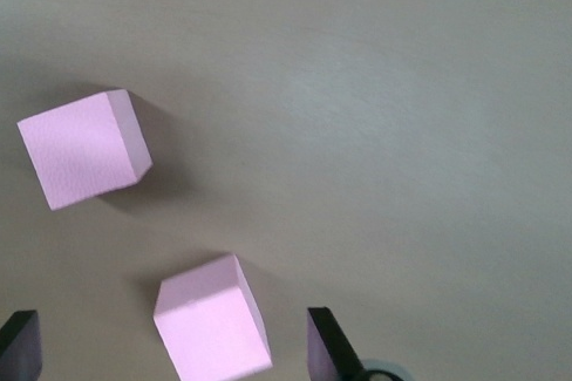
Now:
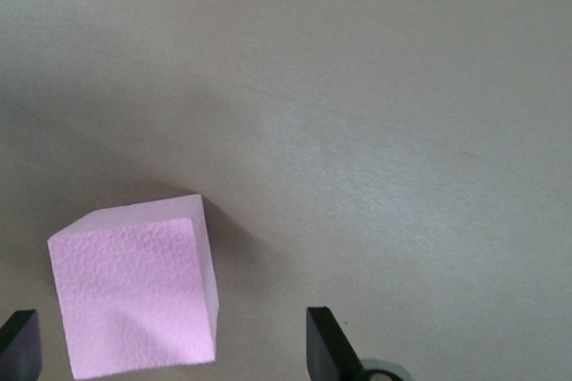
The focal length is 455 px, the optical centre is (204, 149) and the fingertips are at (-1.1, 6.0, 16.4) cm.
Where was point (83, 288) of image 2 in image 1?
[46, 150]
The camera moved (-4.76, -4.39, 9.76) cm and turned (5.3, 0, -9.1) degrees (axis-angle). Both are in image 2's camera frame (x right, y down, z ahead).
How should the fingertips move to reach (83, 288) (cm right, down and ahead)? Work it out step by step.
Match in image 1: (46, 150)
Lens distortion: small
With the camera's turn undone = (46, 150) rotated by (-5.3, 0, 9.1) degrees = (44, 167)
Disparity in y = 167 - 288 = -121 px
Pixels from centre = 167 - 149 = 18 px
Depth = (focal length * move down - pixels from centre * move ahead) / disparity = (455 * (-4.39) - 18 * 9.76) / (-121) = (-1997.45 - 175.68) / (-121) = -2173.13 / (-121) = 18.0 cm
Right of the camera = (x - centre x) * depth / focal length = (83 - 204) * 18.0 / 455 = -4.8 cm
Down from the camera = (y - centre y) * depth / focal length = (288 - 149) * 18.0 / 455 = 5.5 cm
Offset = (right, down, depth) - fingertips = (-4.8, 5.5, 18.0) - (-1.1, 6.0, 16.4) = (-3.7, -0.5, 1.6) cm
Between the fingers? no
